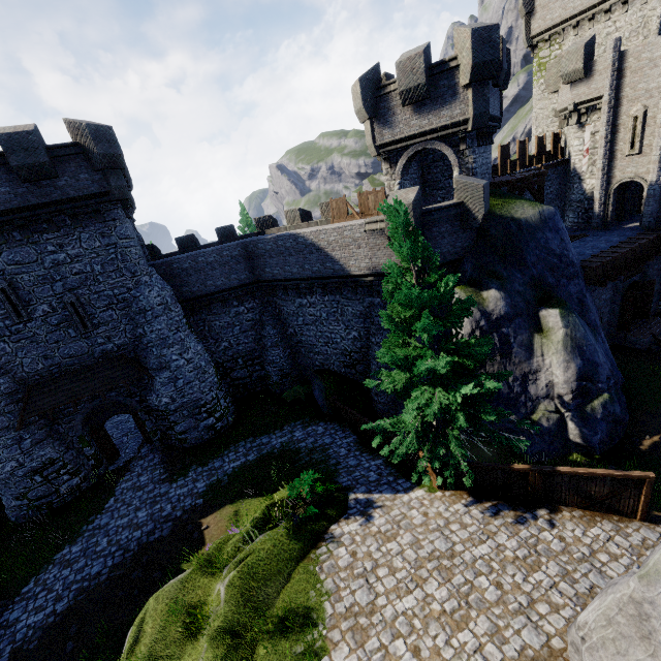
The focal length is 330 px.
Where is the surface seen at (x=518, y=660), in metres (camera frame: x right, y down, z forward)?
(4.07, 7.12, 7.13)

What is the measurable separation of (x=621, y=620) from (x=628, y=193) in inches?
1118

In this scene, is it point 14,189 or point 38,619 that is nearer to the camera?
point 38,619

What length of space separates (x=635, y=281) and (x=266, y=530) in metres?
24.9

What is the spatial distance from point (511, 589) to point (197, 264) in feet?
66.8

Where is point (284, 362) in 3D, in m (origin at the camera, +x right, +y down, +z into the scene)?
(-3.16, 2.17, 22.75)

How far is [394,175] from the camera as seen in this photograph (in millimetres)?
18625

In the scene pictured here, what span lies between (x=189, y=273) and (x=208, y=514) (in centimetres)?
1336

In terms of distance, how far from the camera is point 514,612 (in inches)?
317

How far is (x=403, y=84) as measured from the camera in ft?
51.3

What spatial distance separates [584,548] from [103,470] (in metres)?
22.7

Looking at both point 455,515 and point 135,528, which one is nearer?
point 455,515

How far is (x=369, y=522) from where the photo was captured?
1112cm

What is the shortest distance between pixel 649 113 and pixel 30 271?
1384 inches

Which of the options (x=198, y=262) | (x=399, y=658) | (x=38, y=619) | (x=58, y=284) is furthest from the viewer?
(x=198, y=262)

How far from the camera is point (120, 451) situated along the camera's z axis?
21016mm

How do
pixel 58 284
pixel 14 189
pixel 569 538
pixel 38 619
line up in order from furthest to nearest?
pixel 58 284, pixel 14 189, pixel 38 619, pixel 569 538

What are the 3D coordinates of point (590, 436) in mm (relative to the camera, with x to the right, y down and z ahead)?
(11150, 4544, 14188)

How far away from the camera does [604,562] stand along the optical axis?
924cm

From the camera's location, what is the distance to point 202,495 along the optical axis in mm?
16234

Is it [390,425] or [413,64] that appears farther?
[413,64]

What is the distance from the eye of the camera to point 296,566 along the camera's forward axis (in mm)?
9758

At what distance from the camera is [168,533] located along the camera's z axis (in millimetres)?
14633
